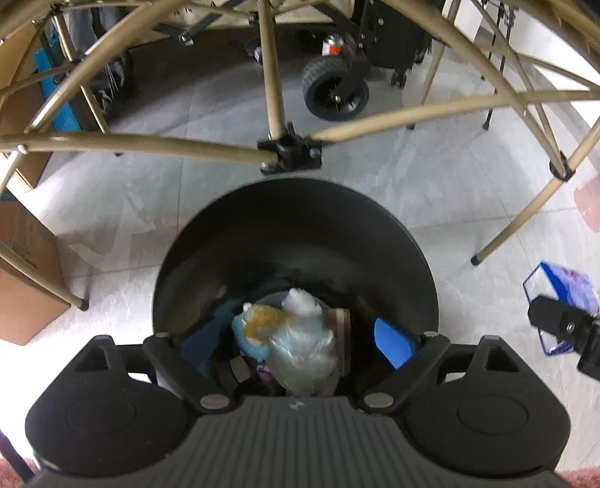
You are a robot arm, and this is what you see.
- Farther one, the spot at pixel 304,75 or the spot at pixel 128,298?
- The spot at pixel 304,75.
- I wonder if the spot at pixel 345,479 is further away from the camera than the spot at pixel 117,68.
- No.
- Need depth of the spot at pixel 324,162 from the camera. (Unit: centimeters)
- Approximately 62.9 centimetres.
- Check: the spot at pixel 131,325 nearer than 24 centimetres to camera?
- No.
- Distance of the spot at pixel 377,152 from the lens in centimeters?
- Approximately 65.6 centimetres.
